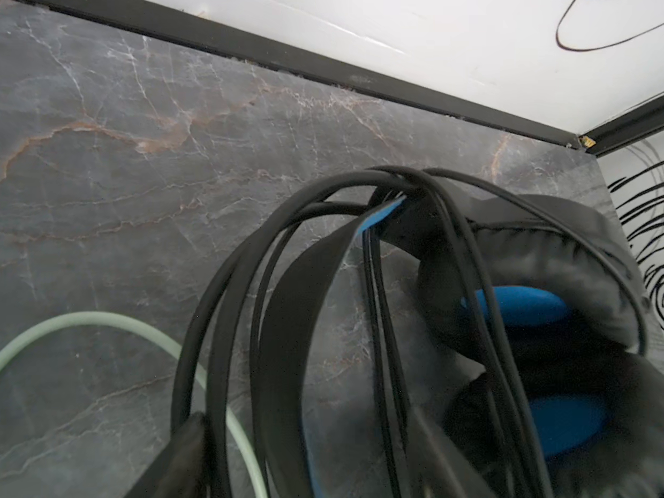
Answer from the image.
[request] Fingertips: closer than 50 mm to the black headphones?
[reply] No.
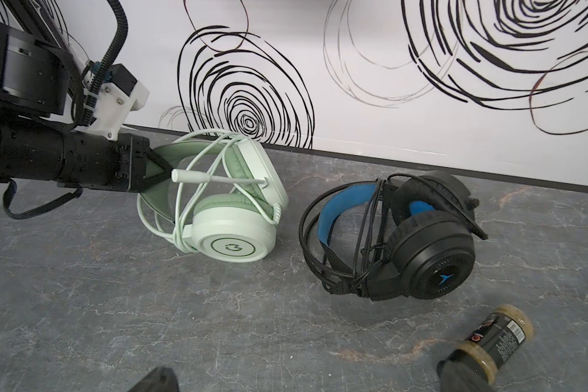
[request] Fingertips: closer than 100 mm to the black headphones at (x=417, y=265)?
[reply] No.
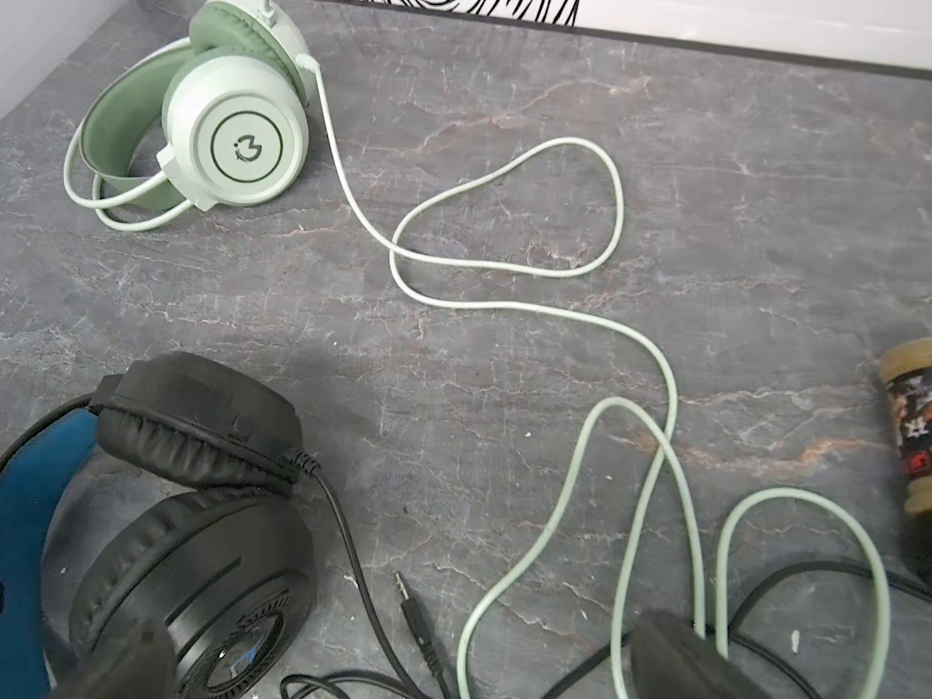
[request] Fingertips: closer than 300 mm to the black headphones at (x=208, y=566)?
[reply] Yes.
